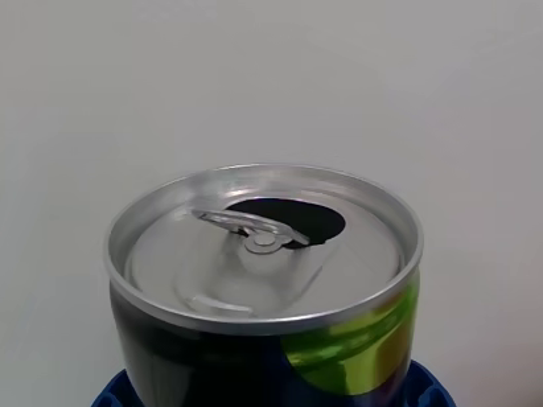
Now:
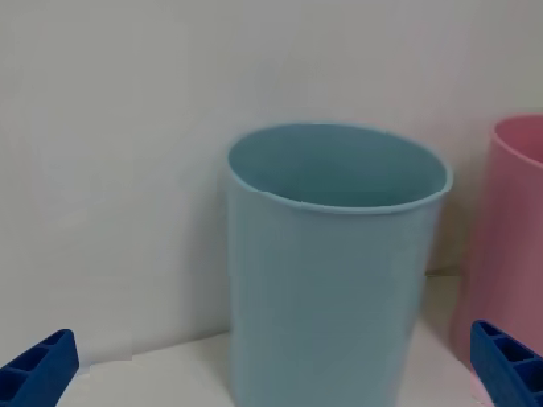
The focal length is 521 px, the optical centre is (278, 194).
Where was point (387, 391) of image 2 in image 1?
out of view
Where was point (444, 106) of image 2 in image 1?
[519, 322]
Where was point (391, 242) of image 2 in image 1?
out of view
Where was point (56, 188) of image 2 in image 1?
out of view
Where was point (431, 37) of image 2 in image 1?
[496, 223]
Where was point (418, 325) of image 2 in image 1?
out of view
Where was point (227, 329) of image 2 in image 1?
out of view
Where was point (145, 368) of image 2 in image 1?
out of view
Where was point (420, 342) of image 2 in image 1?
out of view
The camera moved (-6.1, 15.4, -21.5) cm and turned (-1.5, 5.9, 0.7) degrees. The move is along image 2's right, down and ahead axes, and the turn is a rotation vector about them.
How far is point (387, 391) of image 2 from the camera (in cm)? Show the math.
Match in image 1: out of view, so can't triangulate
Depth ≈ 41.5 cm
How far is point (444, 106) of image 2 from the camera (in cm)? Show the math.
Match in image 1: (519, 322)
Lens distortion: small
Without the rotation = (519, 322) rotated by (1.5, -5.9, -0.7) degrees = (457, 300)
Disparity in y = 300 - 106 = 194 px
Pixels from centre = 300 - 194 = 106 px
Depth = (focal length * move down - pixels from centre * move ahead) / disparity = (521 * 15.4 - 106 * (-21.5)) / 194 = (8023.4 - (-2279)) / 194 = 10302.4 / 194 = 53.1 cm
